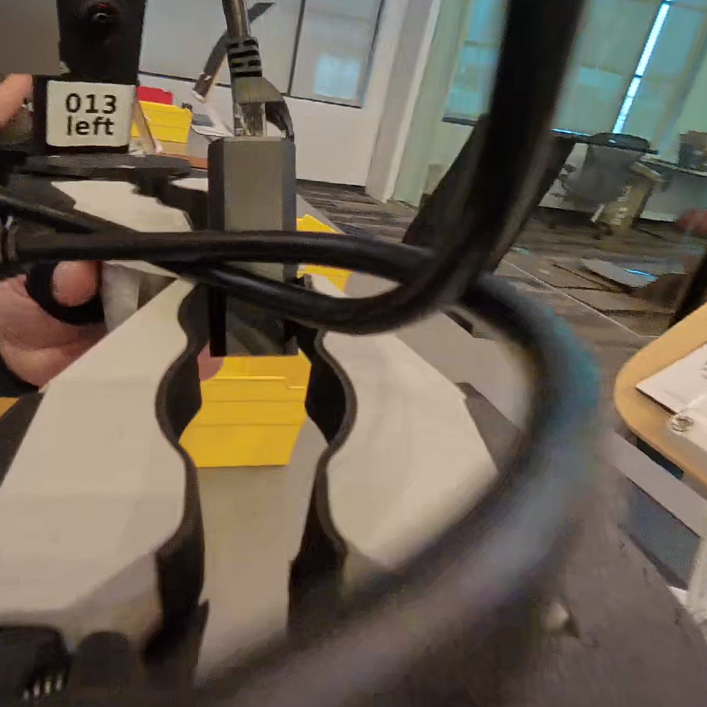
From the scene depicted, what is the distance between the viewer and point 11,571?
0.062 meters

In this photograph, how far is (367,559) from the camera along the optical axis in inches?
2.80

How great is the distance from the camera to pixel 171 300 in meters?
0.113

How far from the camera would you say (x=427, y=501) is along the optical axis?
80 mm

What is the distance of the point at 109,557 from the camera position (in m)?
0.065

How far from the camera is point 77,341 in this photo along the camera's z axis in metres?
0.236

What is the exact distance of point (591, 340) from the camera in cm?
327.9

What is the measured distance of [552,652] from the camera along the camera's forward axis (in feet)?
0.216
